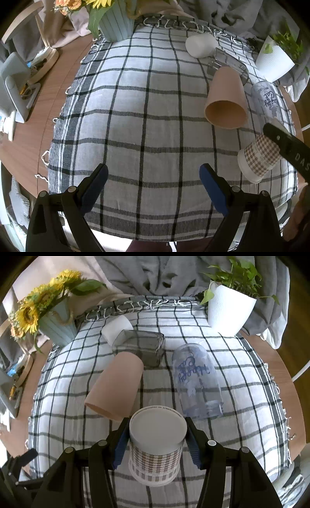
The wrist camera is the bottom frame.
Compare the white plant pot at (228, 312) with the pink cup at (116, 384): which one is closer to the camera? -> the pink cup
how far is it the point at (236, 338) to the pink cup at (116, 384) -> around 358 millimeters
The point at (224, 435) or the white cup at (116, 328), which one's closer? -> the point at (224, 435)
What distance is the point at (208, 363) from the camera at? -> around 164 millimeters
